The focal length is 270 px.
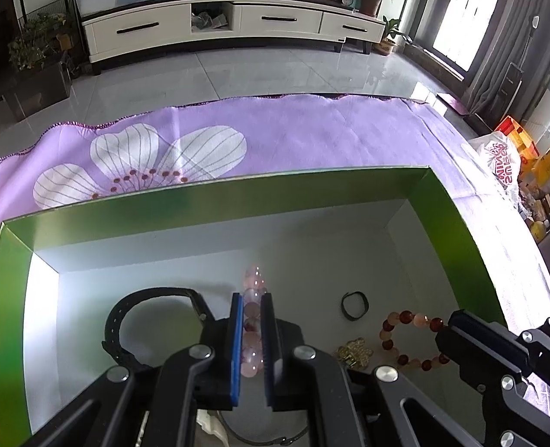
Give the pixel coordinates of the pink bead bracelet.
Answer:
[253, 330]

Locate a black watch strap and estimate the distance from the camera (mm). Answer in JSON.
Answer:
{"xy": [146, 318], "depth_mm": 147}

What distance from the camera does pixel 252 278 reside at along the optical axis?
14.0cm

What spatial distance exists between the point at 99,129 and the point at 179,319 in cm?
23.1

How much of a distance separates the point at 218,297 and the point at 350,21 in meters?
2.029

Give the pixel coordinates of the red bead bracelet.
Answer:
(410,340)

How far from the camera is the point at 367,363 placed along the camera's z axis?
0.488 ft

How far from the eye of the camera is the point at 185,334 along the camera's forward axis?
0.147 meters

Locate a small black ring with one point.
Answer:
[354, 305]

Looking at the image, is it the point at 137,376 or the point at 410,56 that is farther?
the point at 410,56

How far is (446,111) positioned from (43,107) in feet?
8.457

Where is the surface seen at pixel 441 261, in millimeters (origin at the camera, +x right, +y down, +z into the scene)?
(118, 25, 159)

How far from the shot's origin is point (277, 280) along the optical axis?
6.95 inches

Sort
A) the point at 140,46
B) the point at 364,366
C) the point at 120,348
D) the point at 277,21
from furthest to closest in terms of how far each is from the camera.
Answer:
1. the point at 277,21
2. the point at 140,46
3. the point at 364,366
4. the point at 120,348

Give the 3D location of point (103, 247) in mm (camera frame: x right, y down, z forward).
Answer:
(-104, 14, 137)

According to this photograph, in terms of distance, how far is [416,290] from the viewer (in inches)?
7.32

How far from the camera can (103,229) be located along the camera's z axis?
0.124 meters

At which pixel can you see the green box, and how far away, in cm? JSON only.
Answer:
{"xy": [206, 214], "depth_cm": 14.1}

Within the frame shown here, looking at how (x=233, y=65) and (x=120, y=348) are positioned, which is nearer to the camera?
(x=120, y=348)

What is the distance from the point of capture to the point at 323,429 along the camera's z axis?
0.048 m

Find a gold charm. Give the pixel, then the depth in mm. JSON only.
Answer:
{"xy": [354, 350], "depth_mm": 149}

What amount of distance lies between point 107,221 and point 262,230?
0.309 ft

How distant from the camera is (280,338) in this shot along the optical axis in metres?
0.087
